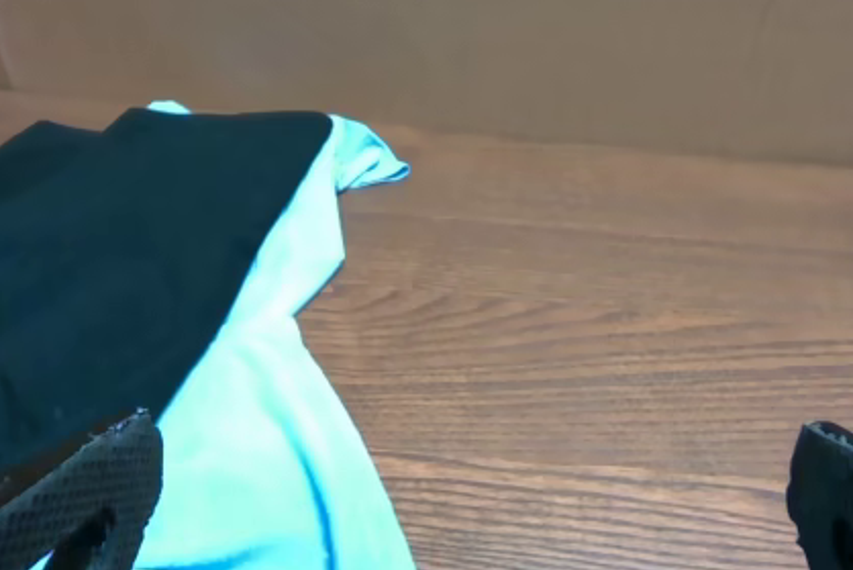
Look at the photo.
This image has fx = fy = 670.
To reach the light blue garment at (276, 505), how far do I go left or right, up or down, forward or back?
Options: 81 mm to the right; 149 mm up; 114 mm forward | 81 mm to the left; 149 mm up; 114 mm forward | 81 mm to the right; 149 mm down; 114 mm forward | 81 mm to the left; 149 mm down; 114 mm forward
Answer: 81 mm to the left; 149 mm down; 114 mm forward
